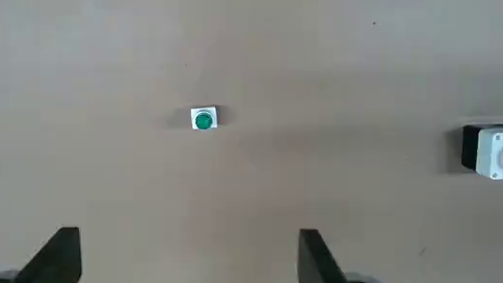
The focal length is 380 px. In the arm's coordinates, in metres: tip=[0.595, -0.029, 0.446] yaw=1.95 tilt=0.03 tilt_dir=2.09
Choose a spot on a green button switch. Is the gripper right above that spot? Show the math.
Green button switch: at (203, 118)
Spot straight below the gripper: (203, 115)
Offset right in the image ≈ 0.000 m
Offset up in the image ≈ -0.003 m
Image right, in the arm's axes = (cos(yaw), sin(yaw)) = (cos(1.95), sin(1.95)) = (-0.370, 0.929)
Image up, in the arm's axes = (-sin(yaw), cos(yaw)) = (-0.929, -0.370)
Move = offset right × image right + offset up × image up = 0.000 × (-0.370, 0.929) + (-0.003) × (-0.929, -0.370) = (0.003, 0.001) m
Target = tip + move = (0.595, -0.029) + (0.003, 0.001) = (0.598, -0.028) m
Distance to move = √(0.003² + 0.001²) = 0.003 m
Lined up (within 0.02 m)? 0.003 < 0.02, so yes
